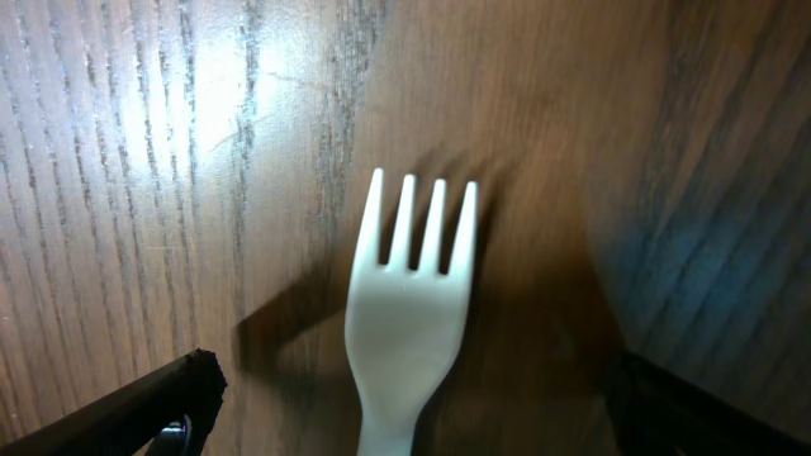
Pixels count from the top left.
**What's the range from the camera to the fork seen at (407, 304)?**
0.088 metres

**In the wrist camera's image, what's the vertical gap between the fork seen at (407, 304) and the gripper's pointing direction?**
up 0.019 metres

